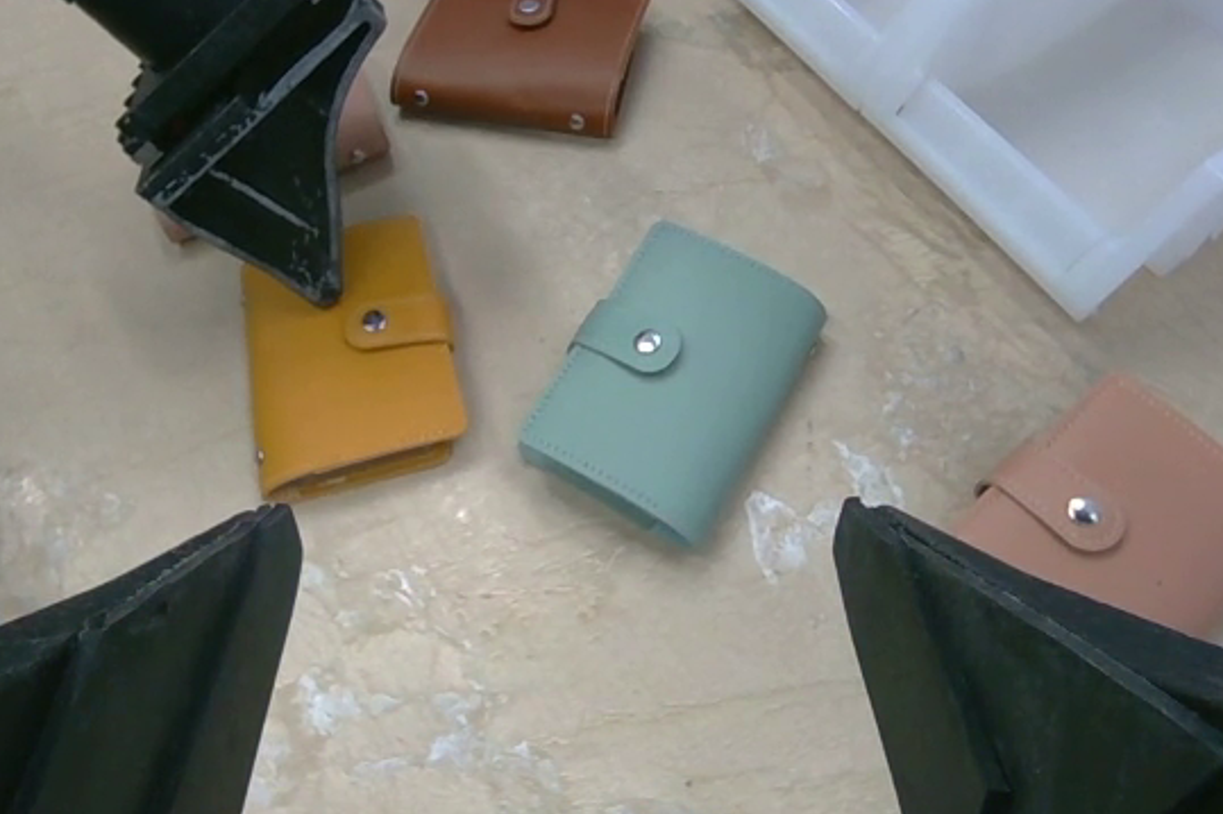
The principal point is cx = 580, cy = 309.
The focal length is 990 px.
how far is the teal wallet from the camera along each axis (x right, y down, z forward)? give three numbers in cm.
(2.8, 3.5, 34.6)
